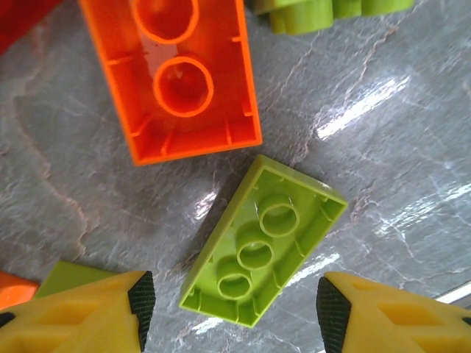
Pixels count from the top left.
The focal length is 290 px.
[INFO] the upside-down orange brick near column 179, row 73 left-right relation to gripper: left
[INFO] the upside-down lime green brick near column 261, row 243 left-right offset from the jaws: 0.9 centimeters to the right
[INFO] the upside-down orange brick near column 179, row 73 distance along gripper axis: 1.4 centimeters
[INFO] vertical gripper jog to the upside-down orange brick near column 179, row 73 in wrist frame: 6.3 centimeters up
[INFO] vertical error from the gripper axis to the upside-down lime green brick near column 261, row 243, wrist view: 1.0 centimeters up
